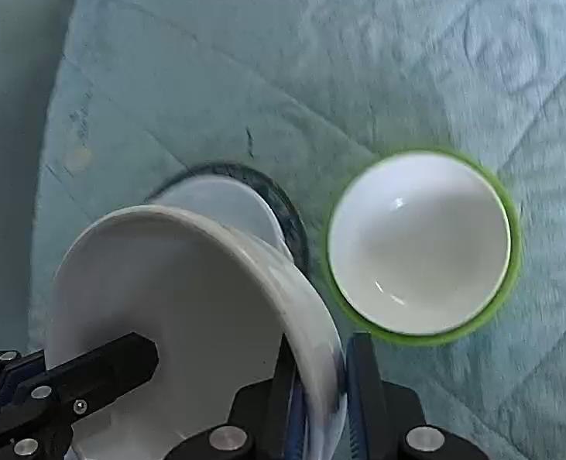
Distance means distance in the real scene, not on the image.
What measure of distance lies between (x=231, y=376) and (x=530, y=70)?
1.053 feet

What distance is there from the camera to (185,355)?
0.156 meters

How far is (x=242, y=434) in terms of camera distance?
3.09 inches

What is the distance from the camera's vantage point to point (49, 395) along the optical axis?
0.116m

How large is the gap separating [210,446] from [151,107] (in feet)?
1.441

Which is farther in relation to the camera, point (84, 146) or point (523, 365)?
point (84, 146)

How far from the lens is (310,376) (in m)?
0.098

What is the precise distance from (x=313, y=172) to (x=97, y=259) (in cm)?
25.7

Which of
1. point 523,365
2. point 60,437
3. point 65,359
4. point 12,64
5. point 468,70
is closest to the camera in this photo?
point 60,437

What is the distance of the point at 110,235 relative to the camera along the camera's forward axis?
0.130 m

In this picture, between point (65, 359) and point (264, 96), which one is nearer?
point (65, 359)

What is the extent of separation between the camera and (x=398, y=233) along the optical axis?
0.300m

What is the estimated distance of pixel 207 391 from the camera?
15.7 cm

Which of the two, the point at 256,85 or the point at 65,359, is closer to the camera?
the point at 65,359

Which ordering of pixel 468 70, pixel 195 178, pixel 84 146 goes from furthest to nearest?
pixel 84 146
pixel 195 178
pixel 468 70

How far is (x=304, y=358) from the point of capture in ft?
0.323

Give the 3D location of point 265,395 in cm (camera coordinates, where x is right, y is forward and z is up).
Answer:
(-0.4, 9.6, -3.5)

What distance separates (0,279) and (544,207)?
99.0cm

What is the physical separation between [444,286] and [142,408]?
20.1 cm

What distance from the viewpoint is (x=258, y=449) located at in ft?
0.251

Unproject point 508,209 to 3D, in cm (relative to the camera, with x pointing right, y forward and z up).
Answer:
(13.3, 25.8, 1.2)

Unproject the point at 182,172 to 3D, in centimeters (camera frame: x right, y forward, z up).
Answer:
(-8.9, 40.7, 5.0)

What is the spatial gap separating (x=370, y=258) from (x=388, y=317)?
0.041 metres
